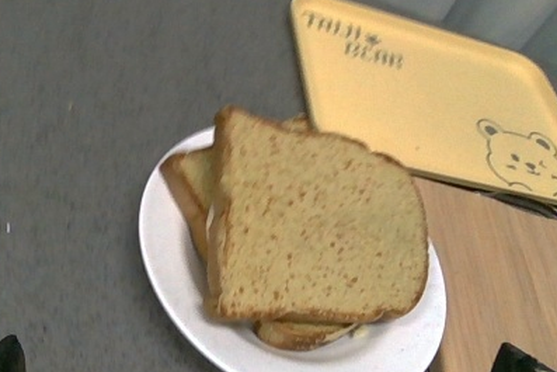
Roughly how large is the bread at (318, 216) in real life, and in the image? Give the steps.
Physical span ≈ 10.8 cm
Endpoints: (315, 321), (321, 134)
Span in pixels = √((321 - 315)² + (321 - 134)²) = 187 px
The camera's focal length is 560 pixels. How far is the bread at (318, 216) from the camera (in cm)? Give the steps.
Depth = focal length × physical span / span in pixels = 560 × 10.8 / 187 = 32.3 cm
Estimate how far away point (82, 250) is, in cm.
33.0
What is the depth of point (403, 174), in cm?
34.4
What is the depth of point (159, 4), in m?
0.51
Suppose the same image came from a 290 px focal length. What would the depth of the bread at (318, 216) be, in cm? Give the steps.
Depth = focal length × physical span / span in pixels = 290 × 10.8 / 187 = 16.7 cm
